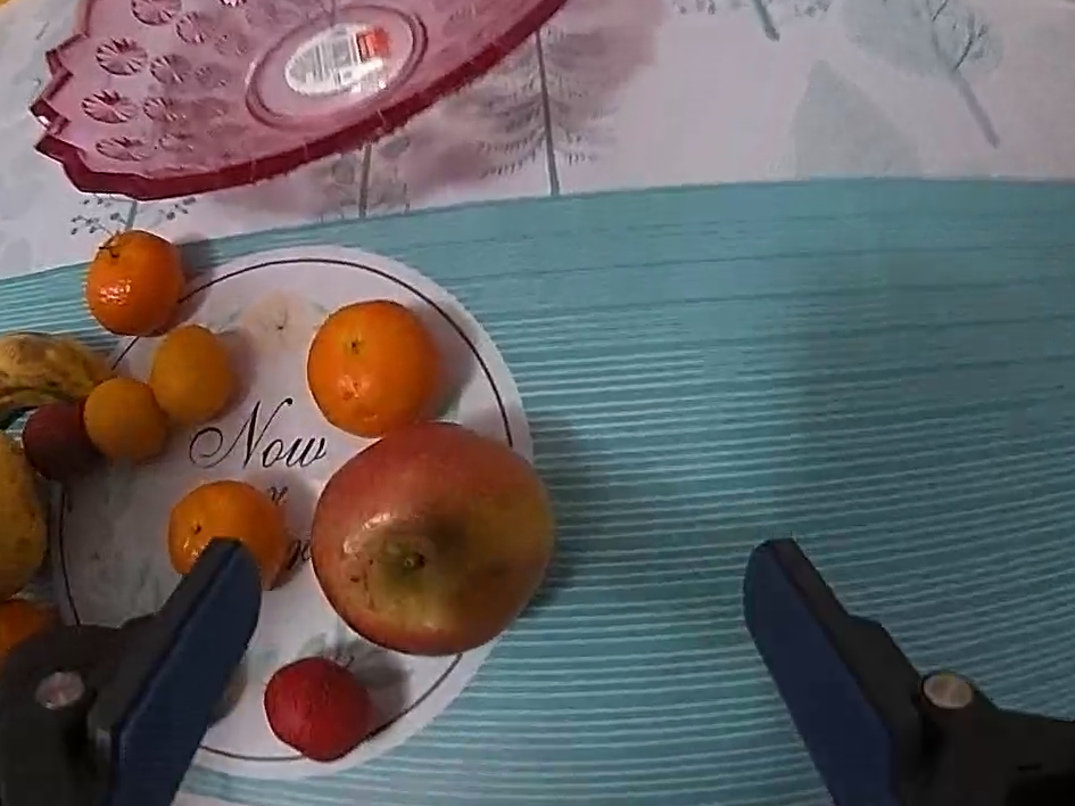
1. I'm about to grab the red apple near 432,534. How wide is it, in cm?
6.3
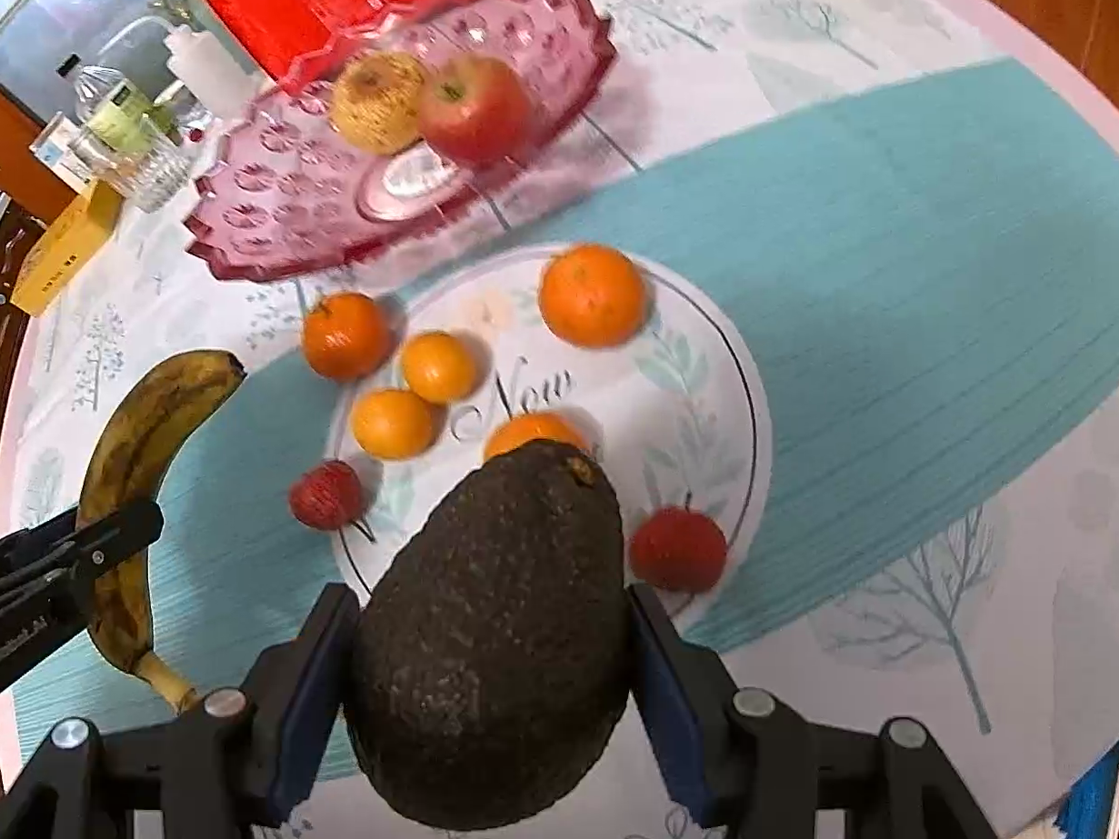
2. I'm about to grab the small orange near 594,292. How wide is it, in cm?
4.6
